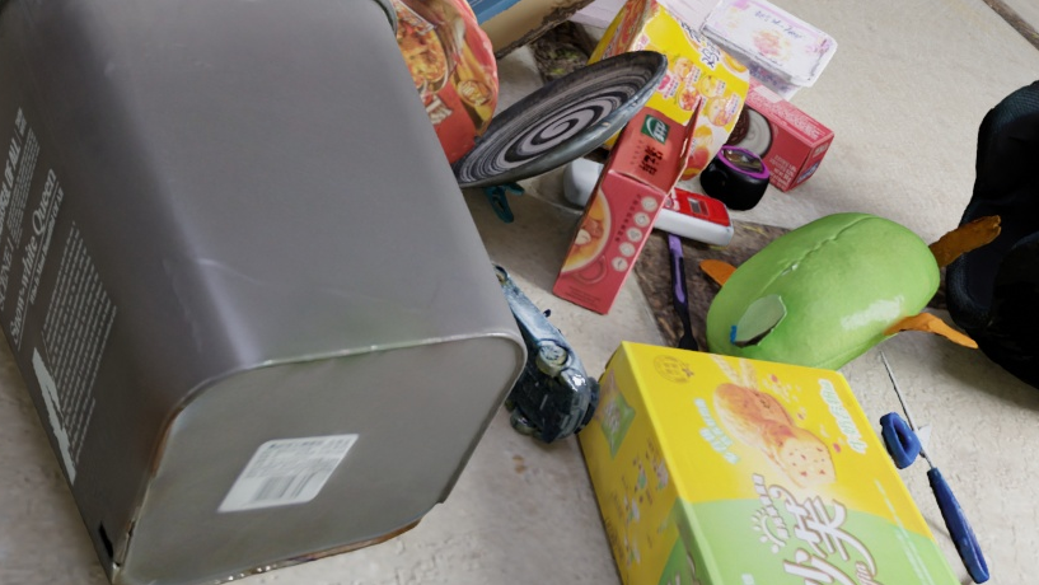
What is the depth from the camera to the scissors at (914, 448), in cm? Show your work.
Edges: (878, 356), (983, 584)
Actual size across the line of sight: about 15.8 cm
Size in pixels = sqrt((983 - 878)^2 + (584 - 356)^2) = 251 px
Focal length: about 1170 px
Distance from the camera = focal length * actual size / size in pixels = 1170 * 15.8 / 251 = 73.6 cm
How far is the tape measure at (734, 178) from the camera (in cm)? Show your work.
Edges: (710, 161), (764, 195)
Actual size across the line of sight: about 5.3 cm
Size in pixels = sqrt((764 - 710)^2 + (195 - 161)^2) = 64 px
Distance from the camera = focal length * actual size / size in pixels = 1170 * 5.3 / 64 = 96.9 cm
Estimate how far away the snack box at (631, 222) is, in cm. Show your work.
Edges: (696, 105), (594, 312)
Actual size across the line of sight: about 15.6 cm
Size in pixels = sqrt((696 - 594)^2 + (312 - 105)^2) = 231 px
Distance from the camera = focal length * actual size / size in pixels = 1170 * 15.6 / 231 = 79.0 cm
